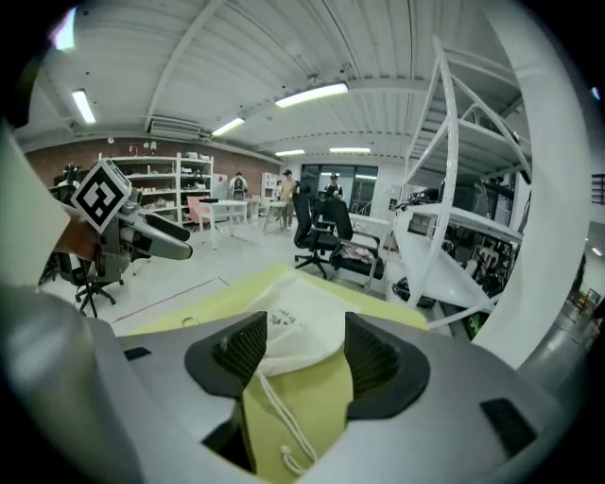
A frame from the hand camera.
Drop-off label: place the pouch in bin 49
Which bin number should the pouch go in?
The pouch should go in bin 49.
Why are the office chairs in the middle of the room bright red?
The office chairs in the middle of the room are black, not bright red.
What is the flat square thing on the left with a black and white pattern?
A printed square marker
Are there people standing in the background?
Yes, there are.
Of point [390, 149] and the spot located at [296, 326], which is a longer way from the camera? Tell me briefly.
Point [390, 149] is farther.
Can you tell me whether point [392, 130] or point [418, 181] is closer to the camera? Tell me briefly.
Point [418, 181], by the look of it.
